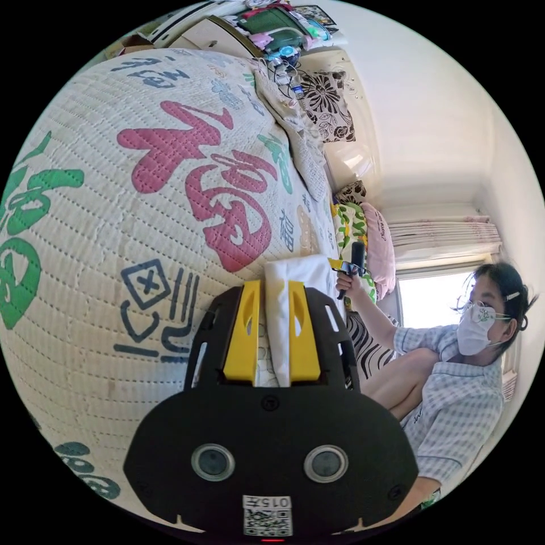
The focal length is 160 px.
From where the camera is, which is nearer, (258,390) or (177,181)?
(258,390)

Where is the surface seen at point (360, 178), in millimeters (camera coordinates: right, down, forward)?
(977, -1123, 1452)

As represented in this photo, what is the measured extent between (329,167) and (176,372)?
185.6cm

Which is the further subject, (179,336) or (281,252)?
(281,252)

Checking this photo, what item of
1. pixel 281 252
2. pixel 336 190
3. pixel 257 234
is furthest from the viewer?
pixel 336 190

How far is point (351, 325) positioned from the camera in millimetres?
1231

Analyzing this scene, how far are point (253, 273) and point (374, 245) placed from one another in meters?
1.383

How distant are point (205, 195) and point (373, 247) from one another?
56.12 inches

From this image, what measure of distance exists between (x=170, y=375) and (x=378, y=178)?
7.285 feet

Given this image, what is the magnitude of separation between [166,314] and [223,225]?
3.81 inches

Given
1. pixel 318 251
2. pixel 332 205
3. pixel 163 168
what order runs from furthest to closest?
pixel 332 205 → pixel 318 251 → pixel 163 168

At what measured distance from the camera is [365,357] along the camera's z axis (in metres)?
0.955

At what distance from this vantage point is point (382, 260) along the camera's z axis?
117.0 cm

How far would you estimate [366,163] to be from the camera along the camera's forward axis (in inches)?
50.71

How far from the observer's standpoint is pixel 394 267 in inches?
48.29

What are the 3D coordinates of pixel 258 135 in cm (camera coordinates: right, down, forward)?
(-3.2, -27.6, 23.6)

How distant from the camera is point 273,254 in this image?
22.9 centimetres

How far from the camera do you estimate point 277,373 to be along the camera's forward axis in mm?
182

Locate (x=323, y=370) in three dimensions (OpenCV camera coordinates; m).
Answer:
(0.022, 0.041, 0.061)

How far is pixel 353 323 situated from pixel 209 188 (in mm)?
1421

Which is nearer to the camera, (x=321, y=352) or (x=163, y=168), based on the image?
(x=321, y=352)

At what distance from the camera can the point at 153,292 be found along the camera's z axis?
3.33 inches

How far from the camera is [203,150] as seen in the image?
13.1cm
